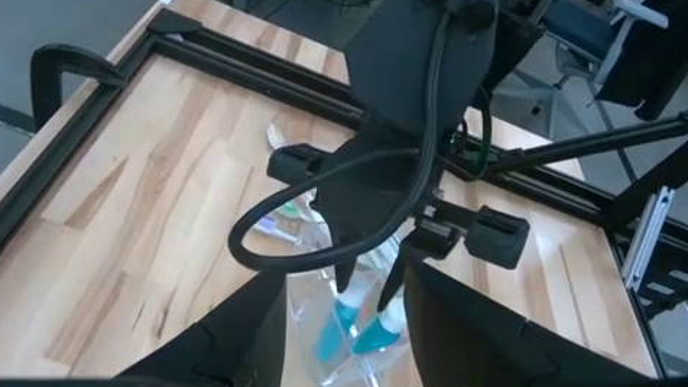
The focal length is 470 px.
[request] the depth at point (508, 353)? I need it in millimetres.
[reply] ~66 mm
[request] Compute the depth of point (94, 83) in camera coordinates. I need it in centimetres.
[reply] ~50.8 cm
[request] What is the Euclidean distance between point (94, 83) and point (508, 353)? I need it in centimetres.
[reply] ~55.6 cm
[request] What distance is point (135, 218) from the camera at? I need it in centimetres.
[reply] ~44.2 cm
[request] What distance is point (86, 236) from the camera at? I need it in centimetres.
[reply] ~41.0 cm
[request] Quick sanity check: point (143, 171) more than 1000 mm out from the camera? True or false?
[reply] False
